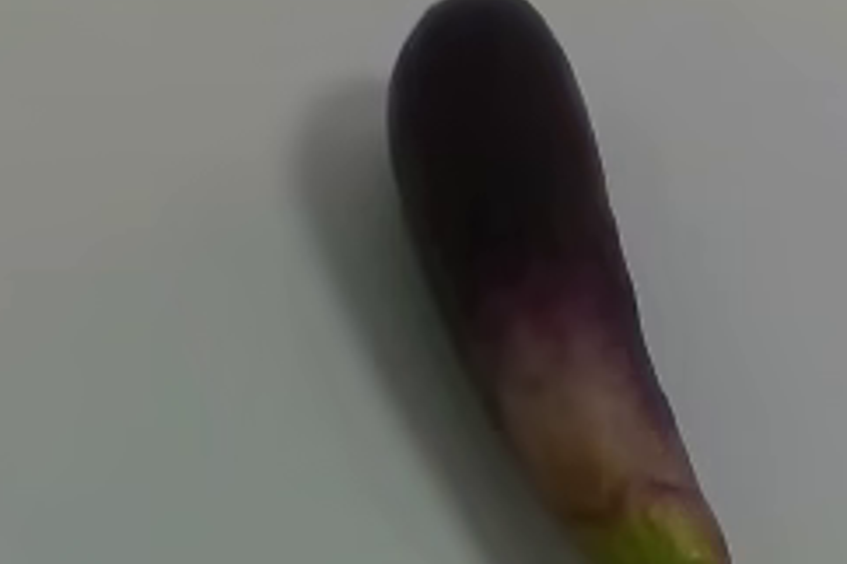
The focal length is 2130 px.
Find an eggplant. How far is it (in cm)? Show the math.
Location: (544, 278)
Endpoints: (446, 327), (626, 270)
Span in the image = √((626 − 446)² + (327 − 270)²) = 189 px
Actual span ≈ 3.7 cm
Distance from the camera = focal length × actual span ÷ span in the image = 2130 × 3.7 ÷ 189 = 41.7 cm
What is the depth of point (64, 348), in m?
0.460
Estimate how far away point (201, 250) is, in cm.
47.5
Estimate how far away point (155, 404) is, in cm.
45.1
